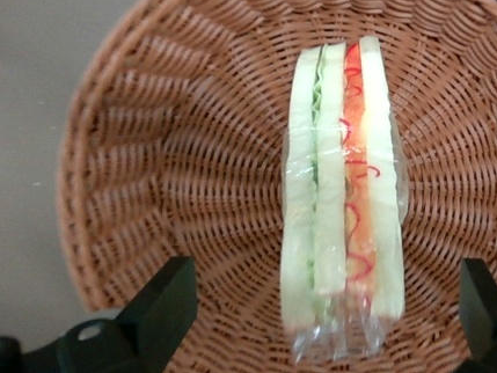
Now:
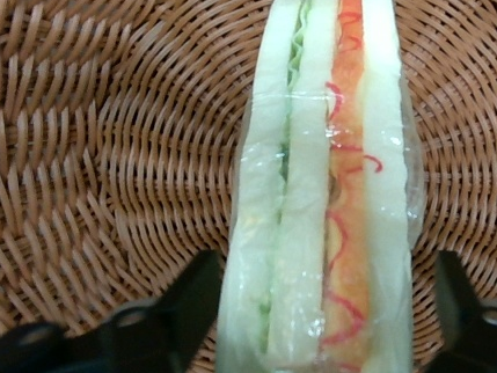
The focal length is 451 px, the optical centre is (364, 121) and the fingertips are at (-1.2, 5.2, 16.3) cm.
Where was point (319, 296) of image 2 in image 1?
[344, 252]
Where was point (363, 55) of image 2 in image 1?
[364, 99]
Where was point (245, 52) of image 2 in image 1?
[274, 97]
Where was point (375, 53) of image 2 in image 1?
[372, 98]
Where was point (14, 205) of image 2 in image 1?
[107, 216]
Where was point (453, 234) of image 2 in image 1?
[435, 229]
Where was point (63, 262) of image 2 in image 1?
[139, 260]
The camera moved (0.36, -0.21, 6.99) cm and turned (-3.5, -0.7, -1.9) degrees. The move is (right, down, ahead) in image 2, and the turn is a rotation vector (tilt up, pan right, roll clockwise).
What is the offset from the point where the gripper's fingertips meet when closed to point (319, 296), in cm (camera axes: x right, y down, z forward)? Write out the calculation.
Match in image 1: (344, 252)
Lens distortion: small
With the camera's turn undone = (344, 252) rotated by (3.5, 0.7, 1.9) degrees = (346, 222)
Parallax in y = 222 − 296 = -74 px
Pixels from centre = 222 − 121 = 101 px
Depth = (focal length × move down − pixels from centre × move ahead) ÷ parallax = (451 × (-0.21) − 101 × 6.99) ÷ (-74) = (-94.71 − 705.99) ÷ (-74) = -800.7 ÷ (-74) = 10.8 cm
Right of the camera = (x − centre x) × depth ÷ focal length = (319 − 364) × 10.8 ÷ 451 = -1.1 cm
Down from the camera = (y − centre y) × depth ÷ focal length = (296 − 121) × 10.8 ÷ 451 = 4.2 cm
From the fingertips = (right, down, depth) − fingertips = (-1.1, 4.2, 10.8) − (-1.2, 5.2, 16.3) = (0.1, -1.0, -5.5) cm
Between the fingers? no
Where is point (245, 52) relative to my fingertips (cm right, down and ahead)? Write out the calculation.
Match in image 1: (274, 97)
Lens distortion: small
With the camera's turn undone = (274, 97) rotated by (3.5, 0.7, 1.9) degrees = (281, 66)
Parallax in x = 281 − 245 = 36 px
Pixels from centre = 281 − 364 = -83 px
Depth = (focal length × move right − pixels from centre × move ahead) ÷ parallax = (451 × 0.36 − (-83) × 6.99) ÷ 36 = (162.36 − (-580.17)) ÷ 36 = 742.53 ÷ 36 = 20.6 cm
Right of the camera = (x − centre x) × depth ÷ focal length = (245 − 364) × 20.6 ÷ 451 = -5.4 cm
Down from the camera = (y − centre y) × depth ÷ focal length = (52 − 121) × 20.6 ÷ 451 = -3.2 cm
From the fingertips = (right, down, depth) − fingertips = (-5.4, -3.2, 20.6) − (-1.2, 5.2, 16.3) = (-4.2, -8.4, 4.3) cm
Between the fingers? no
